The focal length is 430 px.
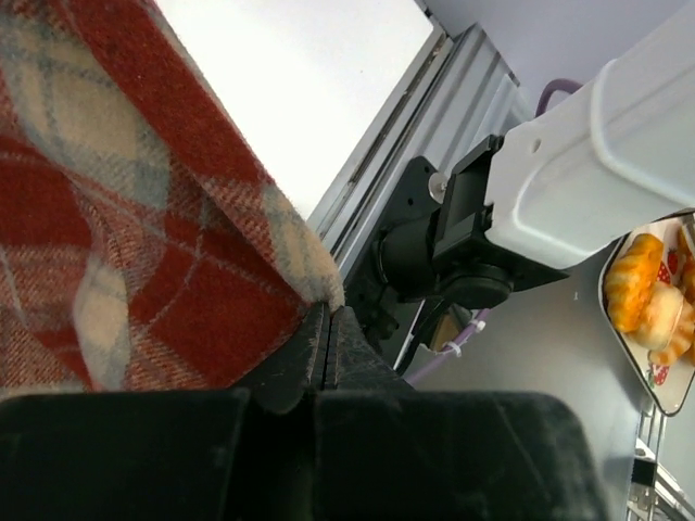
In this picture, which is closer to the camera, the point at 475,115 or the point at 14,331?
the point at 14,331

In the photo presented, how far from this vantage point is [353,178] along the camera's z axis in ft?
1.231

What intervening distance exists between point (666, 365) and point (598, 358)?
0.150 m

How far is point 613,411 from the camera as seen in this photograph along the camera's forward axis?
1.773 ft

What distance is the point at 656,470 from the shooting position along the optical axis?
554mm

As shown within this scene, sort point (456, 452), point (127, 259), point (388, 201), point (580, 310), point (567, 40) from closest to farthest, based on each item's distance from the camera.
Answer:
point (456, 452) < point (127, 259) < point (388, 201) < point (567, 40) < point (580, 310)

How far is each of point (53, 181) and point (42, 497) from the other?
0.227 meters

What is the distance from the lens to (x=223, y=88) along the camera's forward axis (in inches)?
11.38

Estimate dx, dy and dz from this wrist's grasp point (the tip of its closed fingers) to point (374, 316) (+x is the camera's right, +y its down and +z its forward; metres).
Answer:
(0.024, 0.023, 0.184)

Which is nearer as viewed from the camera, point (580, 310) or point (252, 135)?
point (252, 135)

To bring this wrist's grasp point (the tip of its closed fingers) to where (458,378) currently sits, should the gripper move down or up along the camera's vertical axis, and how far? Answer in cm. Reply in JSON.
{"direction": "down", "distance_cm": 8.6}

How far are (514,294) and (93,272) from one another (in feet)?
1.271

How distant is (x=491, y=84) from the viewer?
472mm

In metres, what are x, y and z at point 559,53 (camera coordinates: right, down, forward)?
(0.224, -0.228, 0.450)

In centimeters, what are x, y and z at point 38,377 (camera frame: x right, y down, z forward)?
(-15.5, 5.5, 20.9)

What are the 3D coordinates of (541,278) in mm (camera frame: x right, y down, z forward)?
(108, 7, 239)

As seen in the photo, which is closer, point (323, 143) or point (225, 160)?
point (225, 160)

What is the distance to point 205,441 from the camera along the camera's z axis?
1.26 inches

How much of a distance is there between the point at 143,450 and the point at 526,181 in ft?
0.631

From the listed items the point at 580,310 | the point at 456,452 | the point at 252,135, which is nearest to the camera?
the point at 456,452

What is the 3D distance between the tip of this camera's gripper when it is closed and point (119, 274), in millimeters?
122

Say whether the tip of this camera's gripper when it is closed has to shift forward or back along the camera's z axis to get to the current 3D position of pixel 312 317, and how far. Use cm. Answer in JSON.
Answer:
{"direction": "back", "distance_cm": 2.4}

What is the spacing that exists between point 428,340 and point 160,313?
0.233 m

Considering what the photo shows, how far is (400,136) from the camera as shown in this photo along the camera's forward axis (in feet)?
1.322

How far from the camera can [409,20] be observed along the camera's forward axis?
0.410 metres

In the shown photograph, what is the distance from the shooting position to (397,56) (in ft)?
1.294

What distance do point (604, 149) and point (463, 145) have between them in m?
0.294
